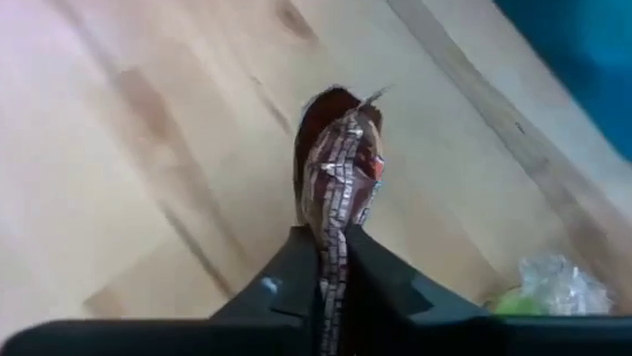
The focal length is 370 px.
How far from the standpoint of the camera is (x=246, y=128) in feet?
0.464

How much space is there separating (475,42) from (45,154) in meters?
0.175

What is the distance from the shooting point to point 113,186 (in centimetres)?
13.5

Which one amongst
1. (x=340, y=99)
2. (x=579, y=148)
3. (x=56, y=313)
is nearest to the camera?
(x=340, y=99)

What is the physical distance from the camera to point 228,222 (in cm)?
13.7

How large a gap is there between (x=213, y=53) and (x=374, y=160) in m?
0.083

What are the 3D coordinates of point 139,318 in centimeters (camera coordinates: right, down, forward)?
(-6.5, 5.1, 13.0)

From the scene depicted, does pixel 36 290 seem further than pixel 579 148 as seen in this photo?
No

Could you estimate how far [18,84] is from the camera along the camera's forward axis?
0.448 ft

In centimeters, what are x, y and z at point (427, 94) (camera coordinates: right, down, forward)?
(4.4, -3.3, 14.9)

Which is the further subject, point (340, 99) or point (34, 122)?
point (34, 122)

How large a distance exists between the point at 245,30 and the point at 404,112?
0.071 metres

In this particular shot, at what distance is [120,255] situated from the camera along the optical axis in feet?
0.434

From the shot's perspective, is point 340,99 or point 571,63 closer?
point 340,99

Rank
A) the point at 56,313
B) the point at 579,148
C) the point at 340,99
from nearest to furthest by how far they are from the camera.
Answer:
1. the point at 340,99
2. the point at 56,313
3. the point at 579,148

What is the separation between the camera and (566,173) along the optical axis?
0.149 metres

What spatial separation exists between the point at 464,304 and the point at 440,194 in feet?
0.274

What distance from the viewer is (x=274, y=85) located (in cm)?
14.4

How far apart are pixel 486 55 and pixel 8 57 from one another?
0.190 m

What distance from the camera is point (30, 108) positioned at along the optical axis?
136 mm

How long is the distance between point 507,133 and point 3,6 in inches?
8.13

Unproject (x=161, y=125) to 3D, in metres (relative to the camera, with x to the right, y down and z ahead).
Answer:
(-0.060, -0.020, 0.139)

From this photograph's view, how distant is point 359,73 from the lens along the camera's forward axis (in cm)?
14.7
